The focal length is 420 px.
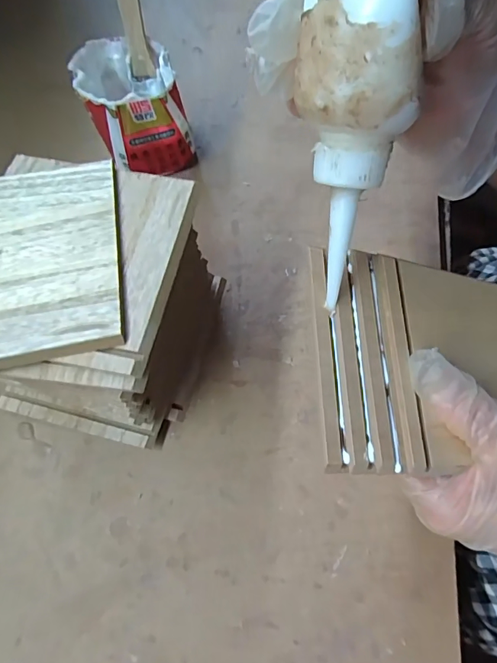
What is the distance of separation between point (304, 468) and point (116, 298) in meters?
0.156

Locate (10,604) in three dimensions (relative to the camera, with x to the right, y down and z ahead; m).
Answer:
(-0.132, 0.153, 0.262)

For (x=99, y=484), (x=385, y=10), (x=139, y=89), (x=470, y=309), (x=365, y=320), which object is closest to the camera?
(x=385, y=10)

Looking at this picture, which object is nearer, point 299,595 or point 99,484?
point 299,595

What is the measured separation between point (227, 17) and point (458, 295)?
0.388 metres

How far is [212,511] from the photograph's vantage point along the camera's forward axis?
0.884 feet

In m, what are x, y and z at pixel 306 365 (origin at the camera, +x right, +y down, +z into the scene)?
(0.042, 0.024, 0.295)

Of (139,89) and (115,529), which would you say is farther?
(139,89)

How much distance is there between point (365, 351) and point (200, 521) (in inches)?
6.04

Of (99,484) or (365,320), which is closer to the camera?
(365,320)

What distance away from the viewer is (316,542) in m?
0.254

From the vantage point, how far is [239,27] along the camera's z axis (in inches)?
16.41

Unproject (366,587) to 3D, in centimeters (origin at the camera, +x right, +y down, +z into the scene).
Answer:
(6.9, 14.7, 24.4)

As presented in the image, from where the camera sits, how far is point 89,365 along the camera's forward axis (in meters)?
0.201

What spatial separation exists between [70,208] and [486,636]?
16.61 inches

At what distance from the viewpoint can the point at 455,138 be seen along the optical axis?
0.671 feet

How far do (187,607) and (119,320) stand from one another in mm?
171

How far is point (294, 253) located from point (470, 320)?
0.145 metres

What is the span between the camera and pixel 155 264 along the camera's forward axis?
21.5cm

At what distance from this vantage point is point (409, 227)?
1.055ft

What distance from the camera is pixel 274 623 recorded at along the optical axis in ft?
0.800

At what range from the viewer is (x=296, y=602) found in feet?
0.804

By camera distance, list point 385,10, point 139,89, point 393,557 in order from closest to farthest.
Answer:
point 385,10 < point 393,557 < point 139,89
